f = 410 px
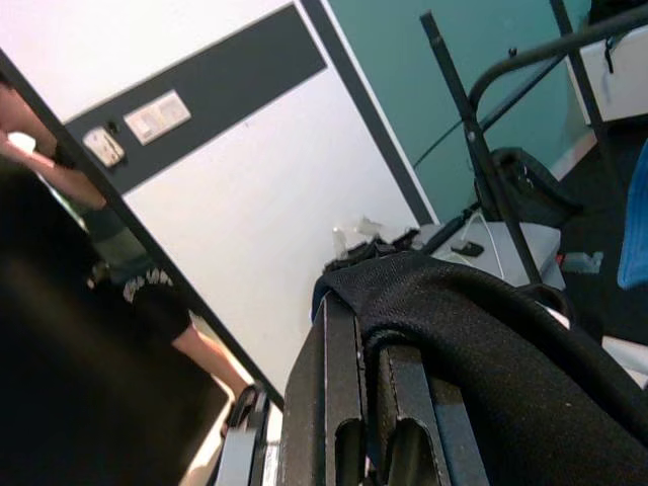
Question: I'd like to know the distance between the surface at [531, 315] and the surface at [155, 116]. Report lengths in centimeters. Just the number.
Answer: 119.5

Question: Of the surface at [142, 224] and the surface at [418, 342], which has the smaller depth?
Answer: surface at [418, 342]

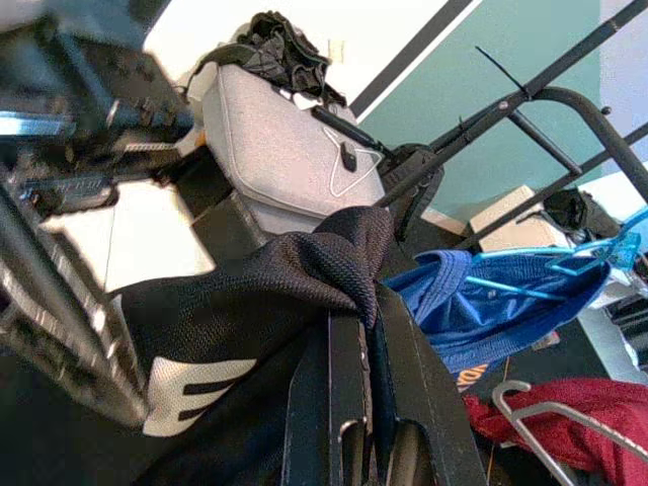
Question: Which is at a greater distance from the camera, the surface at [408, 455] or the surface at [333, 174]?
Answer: surface at [333, 174]

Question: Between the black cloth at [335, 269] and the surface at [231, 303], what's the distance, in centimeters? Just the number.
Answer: 2.4

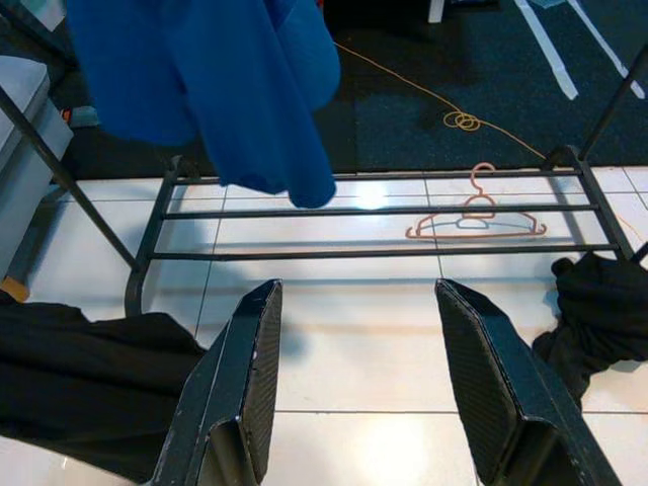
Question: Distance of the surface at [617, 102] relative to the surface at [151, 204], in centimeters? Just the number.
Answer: 113.6

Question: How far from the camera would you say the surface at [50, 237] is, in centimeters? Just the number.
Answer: 103.0

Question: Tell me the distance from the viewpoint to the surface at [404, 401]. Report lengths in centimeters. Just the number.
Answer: 81.1

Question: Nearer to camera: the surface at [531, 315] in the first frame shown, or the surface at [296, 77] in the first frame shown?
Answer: surface at [531, 315] in the first frame shown

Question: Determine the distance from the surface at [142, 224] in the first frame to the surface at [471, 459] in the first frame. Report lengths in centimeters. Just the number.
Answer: 119.4

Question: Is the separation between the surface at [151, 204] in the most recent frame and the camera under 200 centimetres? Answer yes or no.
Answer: yes

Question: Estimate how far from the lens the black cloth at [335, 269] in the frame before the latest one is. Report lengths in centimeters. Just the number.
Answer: 9.0

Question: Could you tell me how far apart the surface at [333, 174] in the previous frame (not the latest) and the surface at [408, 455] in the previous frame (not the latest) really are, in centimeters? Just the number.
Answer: 100.8

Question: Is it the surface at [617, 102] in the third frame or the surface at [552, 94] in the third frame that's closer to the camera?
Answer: surface at [617, 102] in the third frame

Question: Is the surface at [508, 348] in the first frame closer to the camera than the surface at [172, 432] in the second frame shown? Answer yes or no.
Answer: yes

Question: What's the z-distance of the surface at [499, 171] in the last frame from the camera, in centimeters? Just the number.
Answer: 107.3

